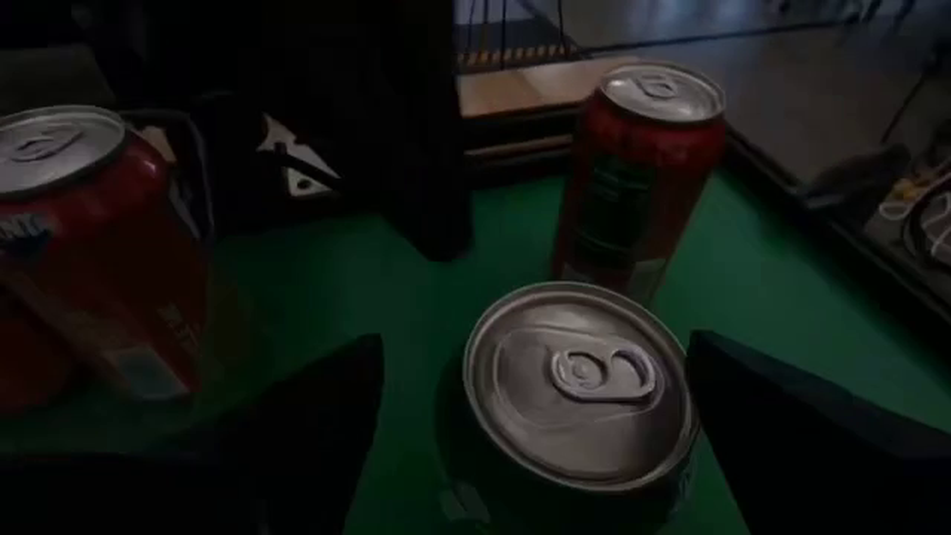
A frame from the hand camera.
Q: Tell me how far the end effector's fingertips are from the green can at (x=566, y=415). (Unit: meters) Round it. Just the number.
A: 0.02
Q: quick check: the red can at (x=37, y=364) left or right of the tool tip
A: left
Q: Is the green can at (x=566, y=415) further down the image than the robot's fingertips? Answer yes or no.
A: Yes
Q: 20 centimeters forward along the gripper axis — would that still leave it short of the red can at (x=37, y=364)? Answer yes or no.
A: No
